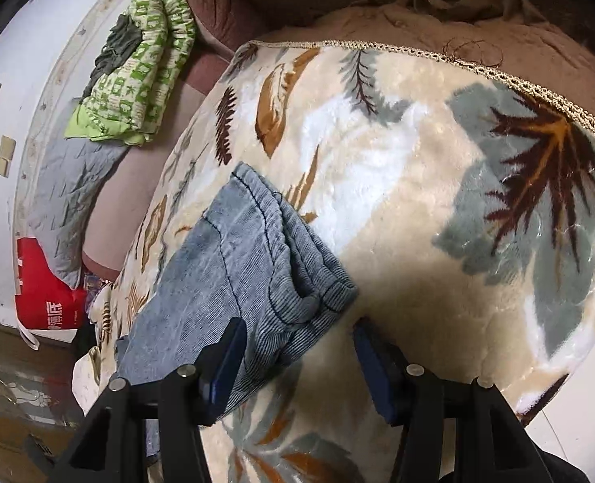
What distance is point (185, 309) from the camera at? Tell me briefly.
Maybe 21.5 centimetres.
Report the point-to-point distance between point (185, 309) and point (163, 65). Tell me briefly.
approx 54.8 centimetres
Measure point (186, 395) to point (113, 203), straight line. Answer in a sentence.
It comes to 72.7 centimetres.
